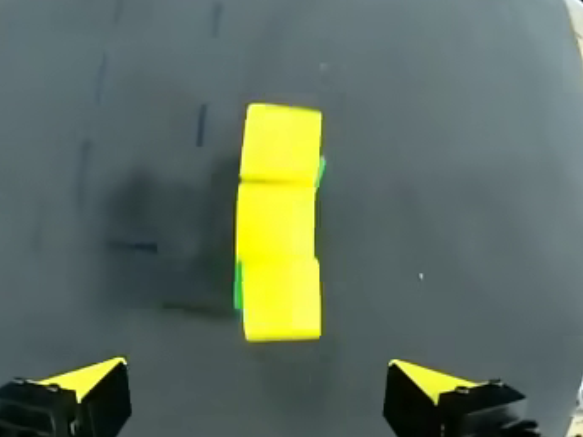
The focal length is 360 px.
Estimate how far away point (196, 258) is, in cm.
22.6
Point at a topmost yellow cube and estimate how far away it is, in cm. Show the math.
Location: (281, 144)
Edge pixels: (244, 141), (320, 147)
Size in the image = sqrt((320 - 244)**2 + (147 - 141)**2) = 76 px
Actual size ~ 3.1 cm
Distance = focal length * actual size / size in the image = 360 * 3.1 / 76 = 14.7 cm
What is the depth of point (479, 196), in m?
0.225
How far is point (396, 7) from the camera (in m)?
0.232
